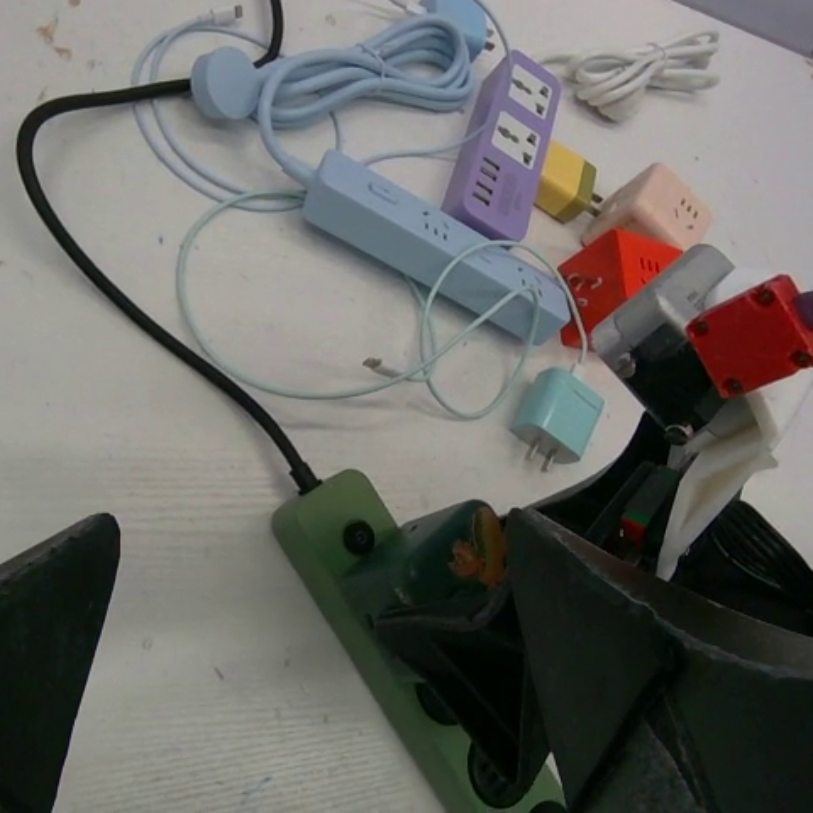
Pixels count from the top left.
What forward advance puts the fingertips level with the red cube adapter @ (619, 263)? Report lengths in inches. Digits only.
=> 10.0
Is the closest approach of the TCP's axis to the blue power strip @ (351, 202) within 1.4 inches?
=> no
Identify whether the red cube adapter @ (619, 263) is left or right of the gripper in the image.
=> right
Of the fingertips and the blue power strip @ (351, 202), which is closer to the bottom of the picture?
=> the fingertips
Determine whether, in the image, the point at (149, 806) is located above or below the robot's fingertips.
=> below
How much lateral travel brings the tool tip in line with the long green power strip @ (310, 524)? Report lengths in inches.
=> left 0.4
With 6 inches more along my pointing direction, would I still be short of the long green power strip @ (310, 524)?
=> no
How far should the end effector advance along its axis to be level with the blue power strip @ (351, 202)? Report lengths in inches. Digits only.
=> 9.4
